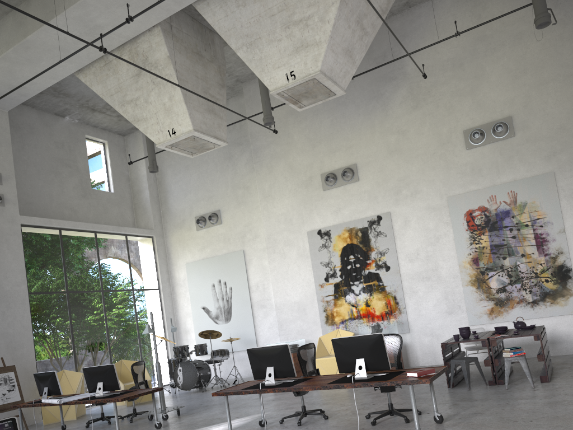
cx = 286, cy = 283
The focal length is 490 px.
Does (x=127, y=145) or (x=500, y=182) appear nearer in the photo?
(x=500, y=182)

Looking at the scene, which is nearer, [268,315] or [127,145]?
[268,315]

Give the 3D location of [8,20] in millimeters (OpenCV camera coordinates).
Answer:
(-5664, -5336, 10001)

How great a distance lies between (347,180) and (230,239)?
14.4ft

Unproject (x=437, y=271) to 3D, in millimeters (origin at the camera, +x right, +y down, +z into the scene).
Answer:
(3572, -287, 11641)

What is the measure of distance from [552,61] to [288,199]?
22.5ft

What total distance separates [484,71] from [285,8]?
16.4 feet

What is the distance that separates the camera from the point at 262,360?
22.9ft

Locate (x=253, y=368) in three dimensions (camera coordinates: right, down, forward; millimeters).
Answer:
(-474, 1235, 7120)

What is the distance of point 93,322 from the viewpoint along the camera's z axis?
30.9 meters

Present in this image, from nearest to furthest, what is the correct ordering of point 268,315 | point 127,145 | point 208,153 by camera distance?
point 268,315 → point 208,153 → point 127,145

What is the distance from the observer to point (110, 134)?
1631cm

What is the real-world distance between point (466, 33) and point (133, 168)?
1092 centimetres

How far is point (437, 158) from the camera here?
11.6m

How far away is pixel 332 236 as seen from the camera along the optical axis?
13.0m

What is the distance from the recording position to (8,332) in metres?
11.6

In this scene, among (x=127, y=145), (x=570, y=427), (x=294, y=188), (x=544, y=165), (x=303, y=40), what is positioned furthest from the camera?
(x=127, y=145)

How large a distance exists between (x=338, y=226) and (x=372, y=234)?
3.14 feet

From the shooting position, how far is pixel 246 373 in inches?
590

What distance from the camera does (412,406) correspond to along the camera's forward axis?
5.61 meters

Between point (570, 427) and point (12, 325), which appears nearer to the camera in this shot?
point (570, 427)

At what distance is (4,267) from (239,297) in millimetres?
6293

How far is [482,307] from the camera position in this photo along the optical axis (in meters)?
11.1
